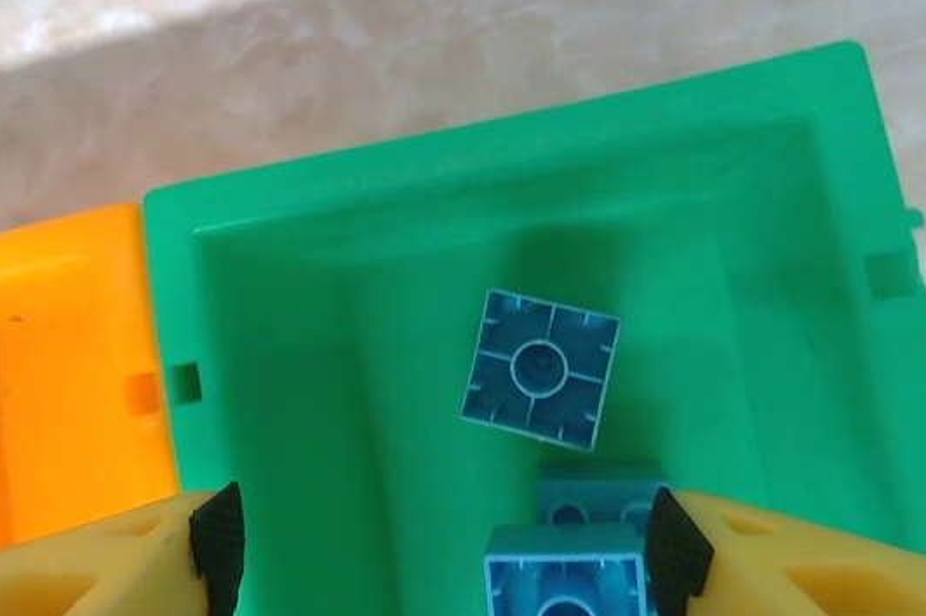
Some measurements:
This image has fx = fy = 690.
Prompt: whats the distance to the green container located at (282, 364) from the gripper fingers
I need it in cm.
Response: 6.1 centimeters

